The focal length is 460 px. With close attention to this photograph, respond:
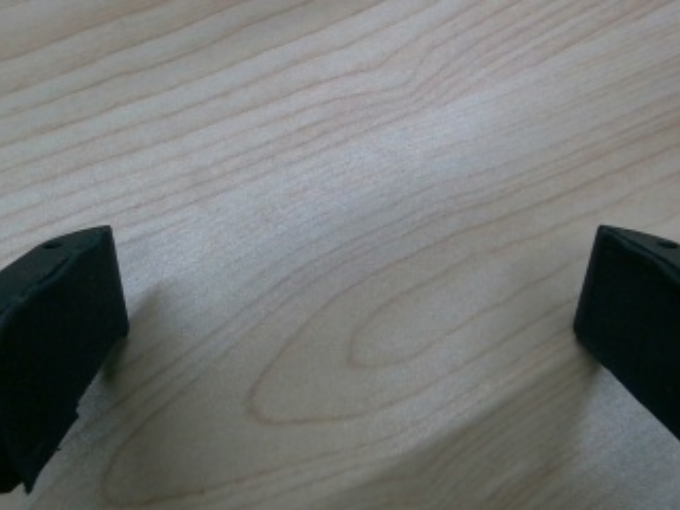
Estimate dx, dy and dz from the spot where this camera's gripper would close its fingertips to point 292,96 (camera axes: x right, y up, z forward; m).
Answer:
(-0.017, 0.046, 0.002)

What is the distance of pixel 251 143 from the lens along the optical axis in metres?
0.109

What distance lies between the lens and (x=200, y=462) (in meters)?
0.082

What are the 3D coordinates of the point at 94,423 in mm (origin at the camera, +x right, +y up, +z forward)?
(-46, -31, 83)

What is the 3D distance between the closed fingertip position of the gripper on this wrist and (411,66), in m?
0.058

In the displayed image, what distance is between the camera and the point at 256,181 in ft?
0.343

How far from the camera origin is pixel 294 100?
0.374 ft

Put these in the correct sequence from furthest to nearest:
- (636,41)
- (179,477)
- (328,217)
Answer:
(636,41), (328,217), (179,477)

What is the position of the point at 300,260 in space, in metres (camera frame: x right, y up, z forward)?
(-0.008, -0.001, 0.098)

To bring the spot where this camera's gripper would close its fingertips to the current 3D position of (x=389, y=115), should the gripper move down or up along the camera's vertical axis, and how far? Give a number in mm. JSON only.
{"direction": "up", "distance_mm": 41}

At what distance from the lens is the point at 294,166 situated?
0.107 meters

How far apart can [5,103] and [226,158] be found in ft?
0.190

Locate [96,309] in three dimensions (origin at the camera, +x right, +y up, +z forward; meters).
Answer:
(-0.039, -0.009, 0.072)

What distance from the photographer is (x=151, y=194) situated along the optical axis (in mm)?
102

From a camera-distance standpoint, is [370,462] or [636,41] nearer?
[370,462]

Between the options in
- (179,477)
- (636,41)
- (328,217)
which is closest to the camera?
(179,477)

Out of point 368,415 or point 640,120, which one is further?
point 640,120

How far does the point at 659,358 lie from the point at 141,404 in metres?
0.088

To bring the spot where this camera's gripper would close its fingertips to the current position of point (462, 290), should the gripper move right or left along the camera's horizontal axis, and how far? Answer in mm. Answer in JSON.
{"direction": "right", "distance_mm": 21}

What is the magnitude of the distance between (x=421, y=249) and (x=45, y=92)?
100mm

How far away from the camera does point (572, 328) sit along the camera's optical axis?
3.78 inches

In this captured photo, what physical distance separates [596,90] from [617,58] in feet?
0.046

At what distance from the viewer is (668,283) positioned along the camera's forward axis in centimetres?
6.9

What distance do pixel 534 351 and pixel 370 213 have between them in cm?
4.4

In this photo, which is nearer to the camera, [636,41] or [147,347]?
[147,347]

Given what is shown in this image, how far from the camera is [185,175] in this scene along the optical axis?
104 mm

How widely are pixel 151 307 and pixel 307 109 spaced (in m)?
0.059
